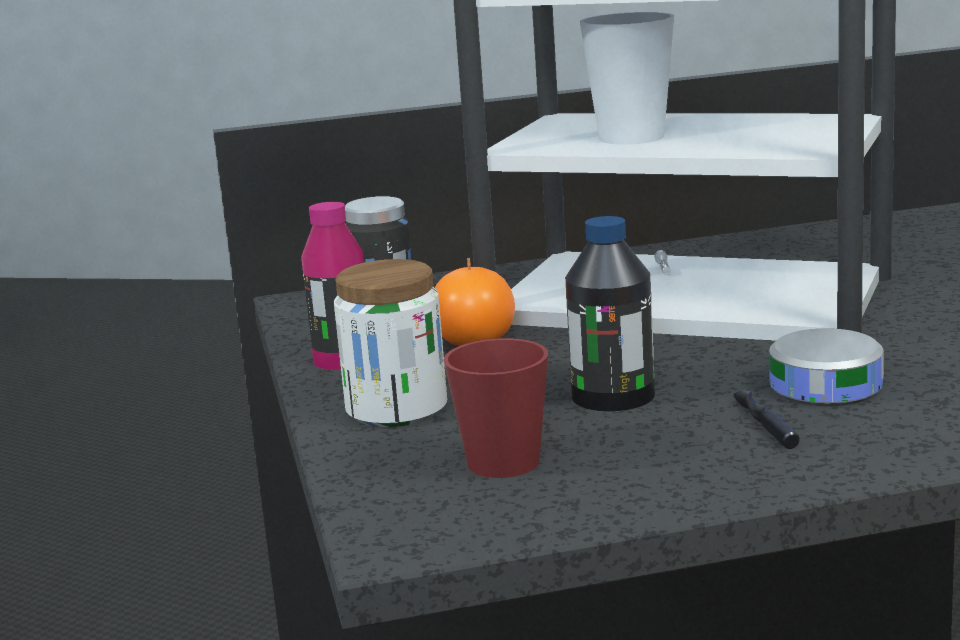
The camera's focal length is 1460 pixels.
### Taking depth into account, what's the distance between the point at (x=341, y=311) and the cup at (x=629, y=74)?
13.7 in

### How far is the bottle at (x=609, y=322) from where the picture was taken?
43.0 in

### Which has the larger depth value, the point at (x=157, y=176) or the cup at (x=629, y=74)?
the point at (x=157, y=176)

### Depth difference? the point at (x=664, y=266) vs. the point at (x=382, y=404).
11.0 in

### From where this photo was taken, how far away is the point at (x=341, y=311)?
43.3 in

